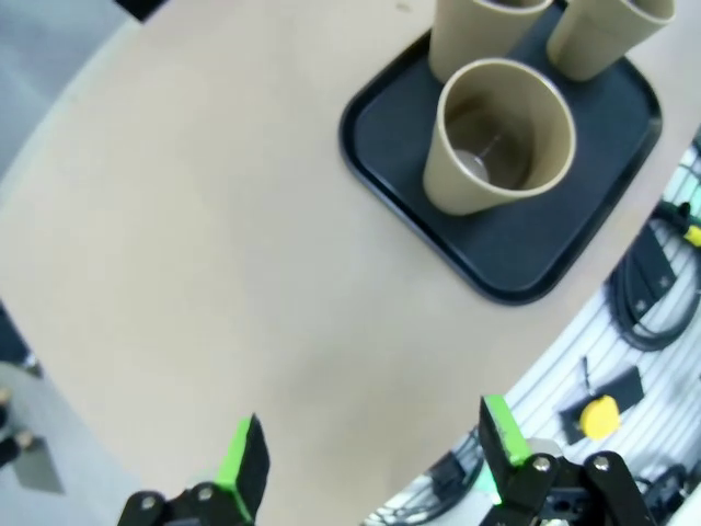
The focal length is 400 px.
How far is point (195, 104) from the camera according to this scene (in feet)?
1.247

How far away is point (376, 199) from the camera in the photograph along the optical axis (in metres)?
0.372

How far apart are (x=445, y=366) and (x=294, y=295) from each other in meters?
0.159

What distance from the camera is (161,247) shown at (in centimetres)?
38.2

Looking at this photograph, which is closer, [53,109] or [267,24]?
[267,24]

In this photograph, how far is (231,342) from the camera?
0.379 metres

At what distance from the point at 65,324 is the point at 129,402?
124 mm

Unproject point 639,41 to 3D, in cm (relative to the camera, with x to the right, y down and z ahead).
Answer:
(25.4, -20.0, 24.1)

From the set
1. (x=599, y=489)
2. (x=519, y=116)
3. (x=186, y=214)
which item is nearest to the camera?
(x=599, y=489)

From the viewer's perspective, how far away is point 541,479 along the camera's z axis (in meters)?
0.077

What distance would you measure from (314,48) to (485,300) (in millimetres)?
308

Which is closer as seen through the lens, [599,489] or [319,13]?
[599,489]

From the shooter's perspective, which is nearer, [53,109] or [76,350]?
[76,350]

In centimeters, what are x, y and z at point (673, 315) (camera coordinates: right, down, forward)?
(52.4, 7.4, 49.3)

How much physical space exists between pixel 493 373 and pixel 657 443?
45.0cm

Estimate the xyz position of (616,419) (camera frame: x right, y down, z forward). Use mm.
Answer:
(387, 217, 461)

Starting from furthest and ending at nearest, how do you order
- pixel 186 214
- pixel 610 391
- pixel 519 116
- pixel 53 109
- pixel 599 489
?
pixel 53 109
pixel 610 391
pixel 186 214
pixel 519 116
pixel 599 489

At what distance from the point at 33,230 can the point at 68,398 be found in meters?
0.215

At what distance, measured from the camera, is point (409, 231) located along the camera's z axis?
1.215ft

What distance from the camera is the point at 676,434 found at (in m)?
0.486

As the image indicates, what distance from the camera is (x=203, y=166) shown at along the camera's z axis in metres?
0.380

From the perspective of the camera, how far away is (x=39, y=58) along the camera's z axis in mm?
1175

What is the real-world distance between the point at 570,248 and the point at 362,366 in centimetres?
23.6
